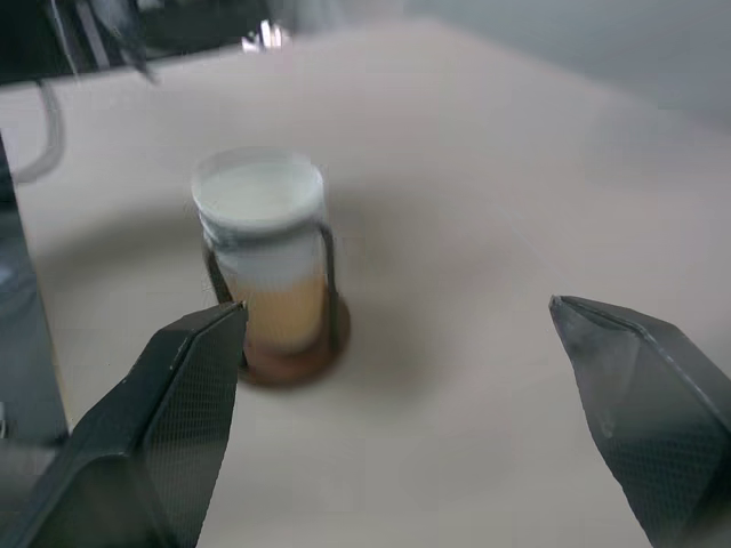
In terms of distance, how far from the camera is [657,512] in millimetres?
68

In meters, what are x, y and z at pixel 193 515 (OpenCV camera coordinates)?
(-0.026, 0.037, 0.070)

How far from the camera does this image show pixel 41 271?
38.1 centimetres

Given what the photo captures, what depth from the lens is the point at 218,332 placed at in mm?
83

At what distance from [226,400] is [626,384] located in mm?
71

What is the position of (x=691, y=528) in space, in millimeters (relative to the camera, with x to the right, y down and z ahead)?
(46, 35, 62)

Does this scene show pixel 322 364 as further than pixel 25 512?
Yes

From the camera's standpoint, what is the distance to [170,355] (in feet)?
0.23

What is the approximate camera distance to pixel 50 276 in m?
0.38

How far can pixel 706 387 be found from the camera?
0.06 m

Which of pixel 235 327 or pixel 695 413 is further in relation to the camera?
pixel 235 327

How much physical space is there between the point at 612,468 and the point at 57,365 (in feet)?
1.16

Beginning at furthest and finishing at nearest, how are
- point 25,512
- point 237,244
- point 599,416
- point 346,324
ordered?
point 346,324 → point 237,244 → point 599,416 → point 25,512

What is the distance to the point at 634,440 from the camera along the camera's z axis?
7.2 centimetres

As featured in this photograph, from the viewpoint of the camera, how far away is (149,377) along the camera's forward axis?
0.216ft

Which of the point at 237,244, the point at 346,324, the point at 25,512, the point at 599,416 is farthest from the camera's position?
the point at 346,324

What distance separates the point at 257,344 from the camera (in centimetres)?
31.0

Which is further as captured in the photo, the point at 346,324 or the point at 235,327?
the point at 346,324

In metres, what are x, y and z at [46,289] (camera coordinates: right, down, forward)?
(-0.259, 0.012, 0.367)

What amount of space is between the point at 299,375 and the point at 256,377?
1.15 inches

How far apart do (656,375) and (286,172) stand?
0.744 ft

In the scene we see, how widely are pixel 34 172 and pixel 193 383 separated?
533 millimetres
